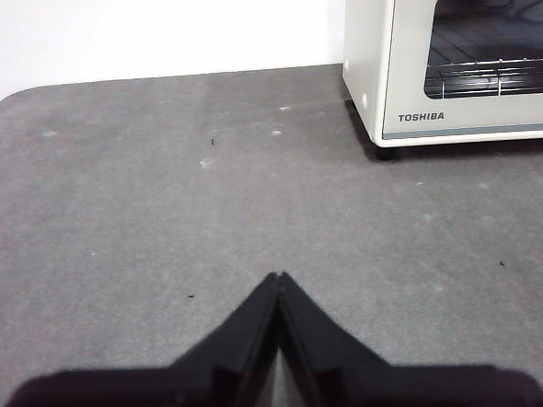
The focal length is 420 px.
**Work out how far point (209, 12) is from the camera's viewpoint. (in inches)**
The z-distance from the camera to point (209, 12) is 25.7 inches.

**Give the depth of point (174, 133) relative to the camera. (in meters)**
The camera is separated from point (174, 133) by 0.507 meters.

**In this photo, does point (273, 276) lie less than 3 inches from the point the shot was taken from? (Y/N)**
N.

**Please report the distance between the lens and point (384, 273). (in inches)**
The z-distance from the camera to point (384, 273) is 11.4 inches.

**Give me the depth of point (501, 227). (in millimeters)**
Point (501, 227) sits 324 millimeters from the camera.

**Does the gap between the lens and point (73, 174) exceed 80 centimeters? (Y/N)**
N.

